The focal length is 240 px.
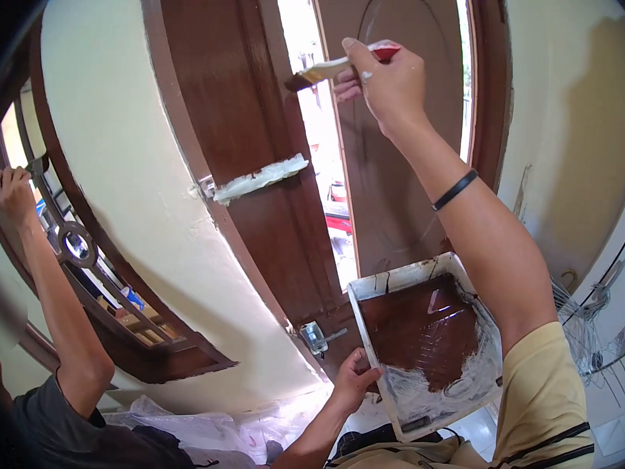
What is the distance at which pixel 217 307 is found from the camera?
0.575 metres

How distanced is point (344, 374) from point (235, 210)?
1.099 ft

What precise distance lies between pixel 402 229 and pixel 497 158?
0.432 meters

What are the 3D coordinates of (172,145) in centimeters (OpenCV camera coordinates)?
(-23.6, -14.5, 33.0)

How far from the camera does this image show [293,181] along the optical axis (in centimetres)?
40.2

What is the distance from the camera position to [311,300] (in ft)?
1.981

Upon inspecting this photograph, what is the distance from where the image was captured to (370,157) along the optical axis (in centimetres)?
44.3

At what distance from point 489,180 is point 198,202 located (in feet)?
2.730

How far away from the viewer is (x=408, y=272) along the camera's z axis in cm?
51.8

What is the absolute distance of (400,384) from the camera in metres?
0.354

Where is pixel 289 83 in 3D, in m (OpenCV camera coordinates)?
(-0.034, -0.201, 0.276)

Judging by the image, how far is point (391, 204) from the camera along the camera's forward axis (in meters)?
0.539

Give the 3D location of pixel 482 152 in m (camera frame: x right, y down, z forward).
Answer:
(0.487, -0.243, 0.541)

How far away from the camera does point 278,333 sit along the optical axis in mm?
725

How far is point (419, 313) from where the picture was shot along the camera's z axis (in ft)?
1.727

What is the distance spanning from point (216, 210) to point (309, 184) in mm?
183
